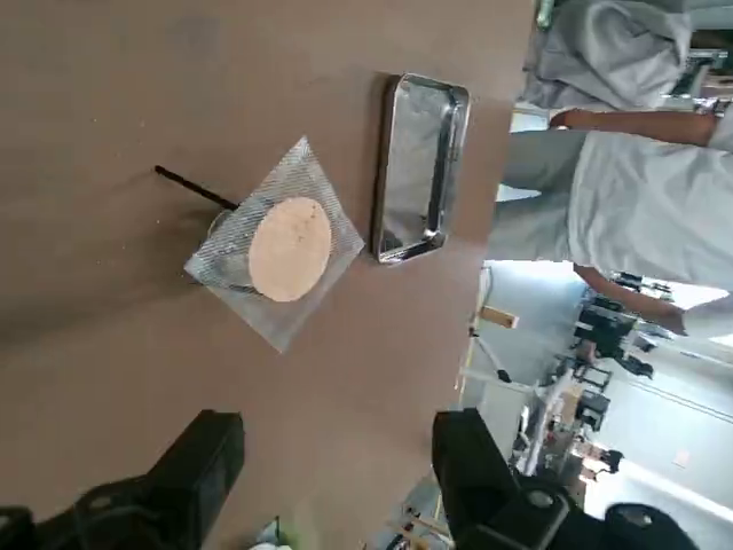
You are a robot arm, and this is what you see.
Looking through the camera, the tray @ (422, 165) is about 68 centimeters away.
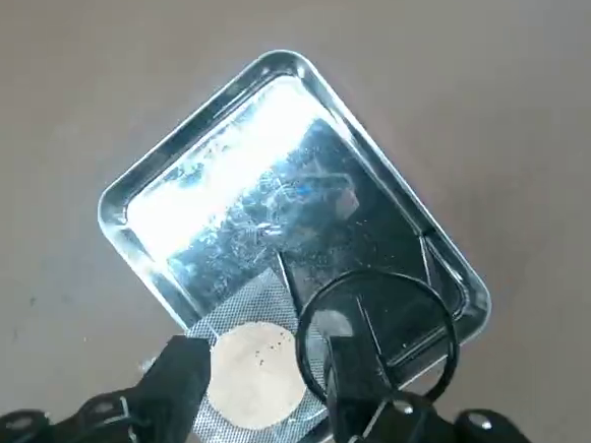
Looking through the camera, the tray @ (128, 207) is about 32 centimeters away.
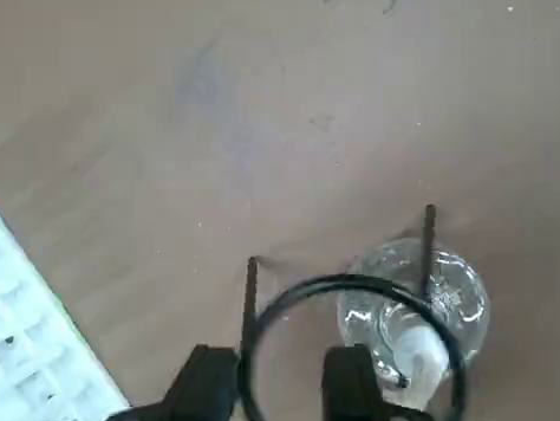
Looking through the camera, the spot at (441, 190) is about 26 centimeters away.
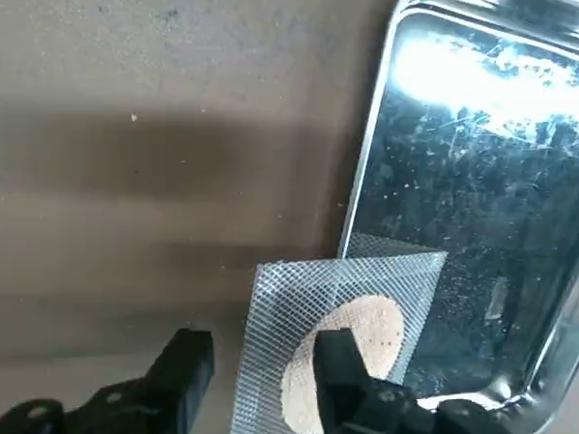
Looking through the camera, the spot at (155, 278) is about 17 centimeters away.
